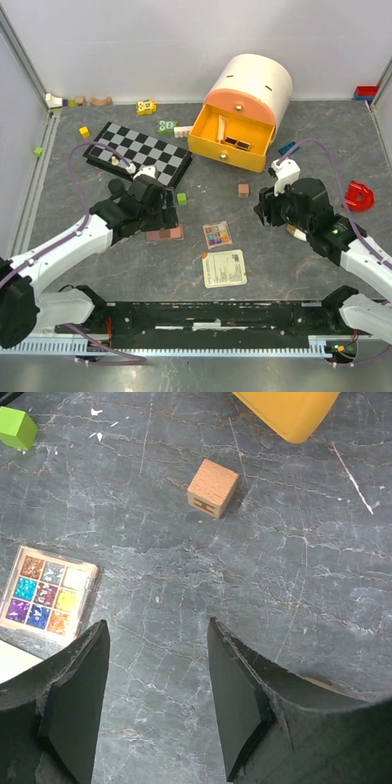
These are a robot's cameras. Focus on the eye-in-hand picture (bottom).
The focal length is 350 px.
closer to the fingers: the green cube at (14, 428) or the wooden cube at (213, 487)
the wooden cube
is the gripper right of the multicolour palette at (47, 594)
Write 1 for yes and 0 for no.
1
